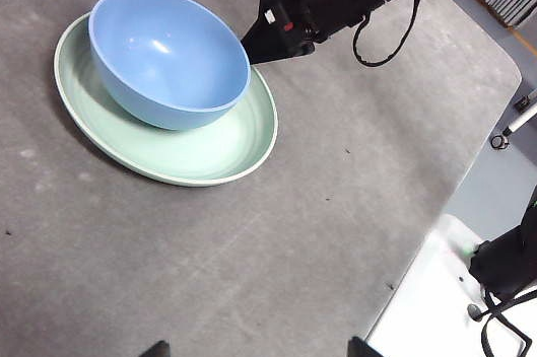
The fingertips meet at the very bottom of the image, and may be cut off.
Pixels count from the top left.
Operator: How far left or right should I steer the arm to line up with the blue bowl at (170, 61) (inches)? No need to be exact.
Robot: left 3 in
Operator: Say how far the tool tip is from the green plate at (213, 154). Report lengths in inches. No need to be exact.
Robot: 13 in
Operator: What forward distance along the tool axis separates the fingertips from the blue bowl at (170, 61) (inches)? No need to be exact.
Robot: 15 in
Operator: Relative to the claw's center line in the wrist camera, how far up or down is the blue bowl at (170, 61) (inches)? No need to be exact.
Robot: up 3 in
